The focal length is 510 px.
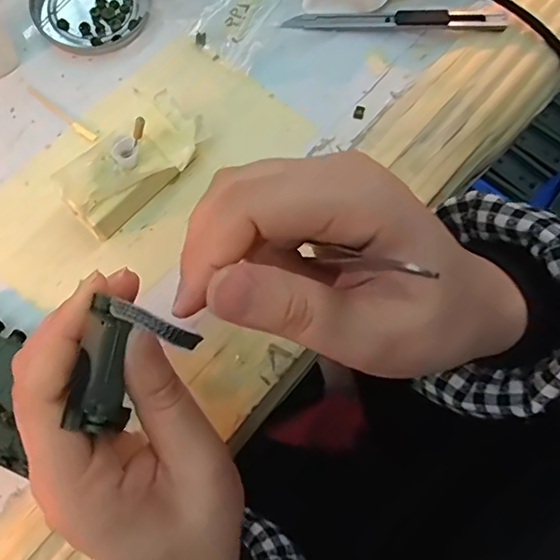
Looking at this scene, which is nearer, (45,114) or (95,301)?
(95,301)

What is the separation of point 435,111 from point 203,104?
14.4cm

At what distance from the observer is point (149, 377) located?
18.5 cm

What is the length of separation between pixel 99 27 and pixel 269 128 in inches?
5.23

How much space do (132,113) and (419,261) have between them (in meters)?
0.184

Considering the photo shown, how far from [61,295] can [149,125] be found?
10.8 cm

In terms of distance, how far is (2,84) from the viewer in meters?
0.292

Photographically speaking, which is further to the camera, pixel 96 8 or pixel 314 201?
pixel 96 8

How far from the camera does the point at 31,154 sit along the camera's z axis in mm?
290

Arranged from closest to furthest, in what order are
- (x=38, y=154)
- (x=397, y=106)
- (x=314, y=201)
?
(x=314, y=201) < (x=38, y=154) < (x=397, y=106)

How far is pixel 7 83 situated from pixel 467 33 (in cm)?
29.7

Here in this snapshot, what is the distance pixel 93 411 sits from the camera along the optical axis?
0.553 ft

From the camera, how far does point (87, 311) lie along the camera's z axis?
16.8cm

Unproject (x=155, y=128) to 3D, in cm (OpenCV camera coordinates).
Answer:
(-6.9, -8.4, 26.9)

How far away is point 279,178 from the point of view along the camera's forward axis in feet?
0.557

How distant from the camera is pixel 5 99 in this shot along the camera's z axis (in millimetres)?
292

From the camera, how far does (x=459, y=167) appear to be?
1.074ft

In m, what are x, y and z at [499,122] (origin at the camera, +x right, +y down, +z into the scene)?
(0.135, -0.100, 0.334)

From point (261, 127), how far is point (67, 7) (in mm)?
156

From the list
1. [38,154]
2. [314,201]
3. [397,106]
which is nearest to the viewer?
[314,201]

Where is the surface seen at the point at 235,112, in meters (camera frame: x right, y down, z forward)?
(-0.028, -0.106, 0.312)

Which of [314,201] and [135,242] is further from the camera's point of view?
[135,242]

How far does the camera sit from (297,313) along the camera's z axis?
0.156 m
